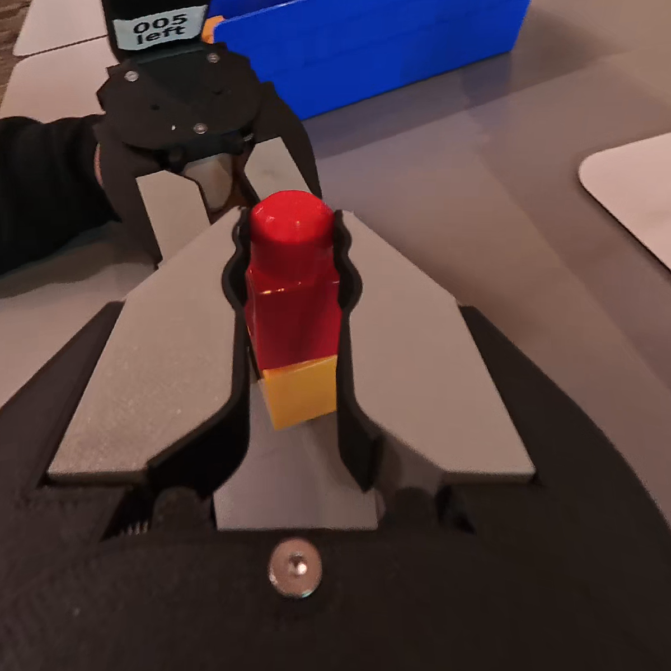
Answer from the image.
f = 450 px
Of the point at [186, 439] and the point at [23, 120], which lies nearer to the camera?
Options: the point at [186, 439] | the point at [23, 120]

the point at [186, 439]

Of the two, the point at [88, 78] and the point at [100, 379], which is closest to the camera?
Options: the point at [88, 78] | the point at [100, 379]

the point at [100, 379]

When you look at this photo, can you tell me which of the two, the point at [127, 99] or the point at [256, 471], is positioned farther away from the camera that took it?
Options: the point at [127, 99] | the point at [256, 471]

the point at [256, 471]

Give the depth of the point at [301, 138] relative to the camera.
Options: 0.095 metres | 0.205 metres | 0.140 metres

0.205 metres

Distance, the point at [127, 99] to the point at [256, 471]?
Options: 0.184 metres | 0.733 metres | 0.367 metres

0.184 metres

